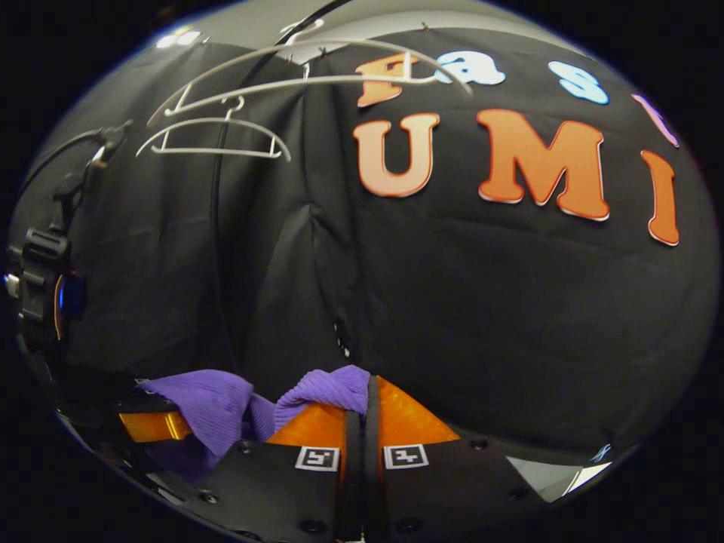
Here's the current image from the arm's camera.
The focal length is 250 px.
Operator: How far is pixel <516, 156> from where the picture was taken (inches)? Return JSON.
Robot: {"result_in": 19.1}
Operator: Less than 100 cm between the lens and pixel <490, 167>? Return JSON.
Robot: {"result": true}
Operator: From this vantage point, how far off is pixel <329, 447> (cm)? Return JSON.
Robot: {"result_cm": 7.2}
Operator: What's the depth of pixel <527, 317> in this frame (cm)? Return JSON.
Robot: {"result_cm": 55.6}
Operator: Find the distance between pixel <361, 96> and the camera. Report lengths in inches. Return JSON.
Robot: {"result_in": 28.3}
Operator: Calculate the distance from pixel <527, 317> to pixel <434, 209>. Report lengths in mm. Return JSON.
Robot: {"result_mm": 451}
